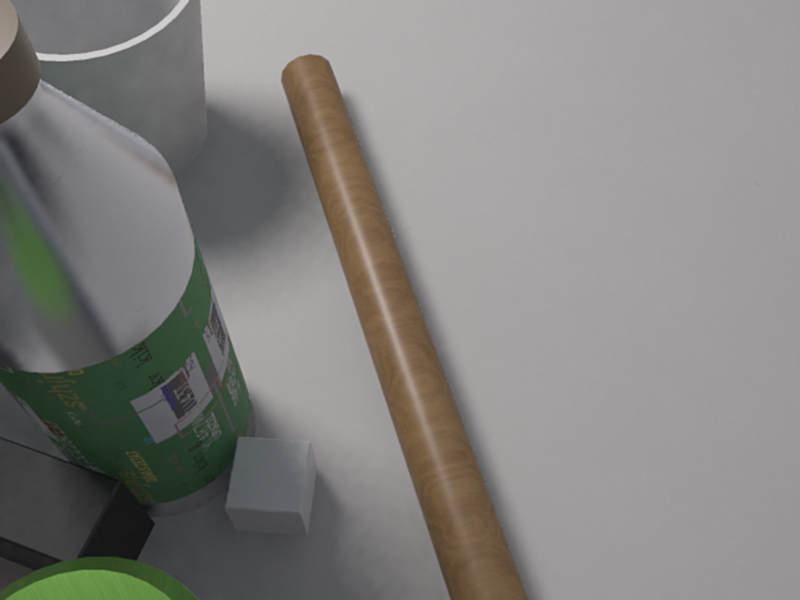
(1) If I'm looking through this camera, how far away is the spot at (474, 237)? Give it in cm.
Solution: 39.4
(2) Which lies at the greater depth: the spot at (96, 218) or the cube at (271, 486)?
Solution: cube at (271, 486)
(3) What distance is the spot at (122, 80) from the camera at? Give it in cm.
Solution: 34.2
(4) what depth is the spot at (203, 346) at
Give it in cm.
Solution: 26.4
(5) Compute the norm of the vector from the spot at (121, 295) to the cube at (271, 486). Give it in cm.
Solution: 11.7
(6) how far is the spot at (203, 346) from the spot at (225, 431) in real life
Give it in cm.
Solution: 5.3
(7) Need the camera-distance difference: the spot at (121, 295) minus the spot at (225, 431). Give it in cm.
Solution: -9.2
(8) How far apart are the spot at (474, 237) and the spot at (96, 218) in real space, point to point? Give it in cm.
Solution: 21.4
